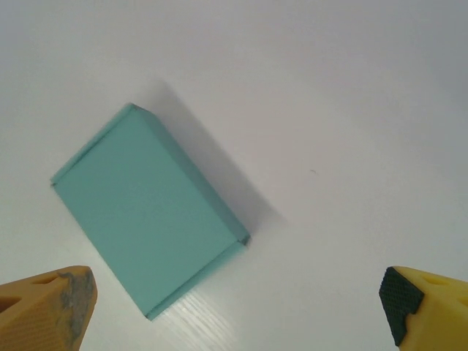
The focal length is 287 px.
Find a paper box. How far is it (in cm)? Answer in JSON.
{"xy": [146, 212], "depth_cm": 22.7}
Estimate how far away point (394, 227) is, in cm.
23.6
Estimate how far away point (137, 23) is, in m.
0.282
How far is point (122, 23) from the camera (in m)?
0.285
